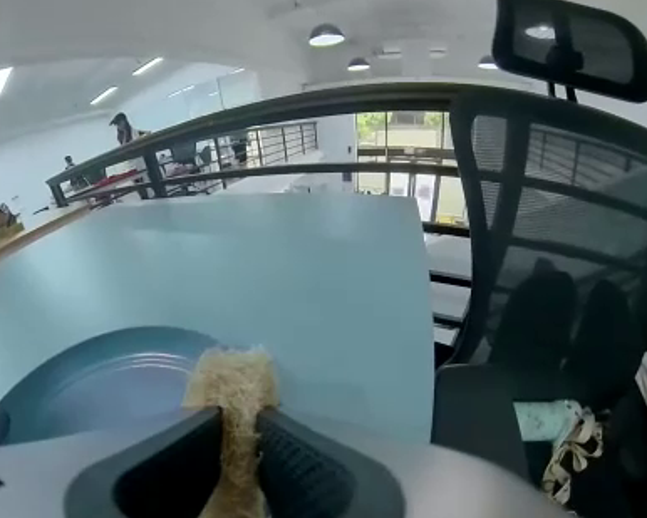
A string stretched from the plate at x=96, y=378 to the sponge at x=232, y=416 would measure 17 cm.
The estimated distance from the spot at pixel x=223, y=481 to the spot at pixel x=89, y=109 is 710 cm.
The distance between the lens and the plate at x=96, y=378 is 14 cm.
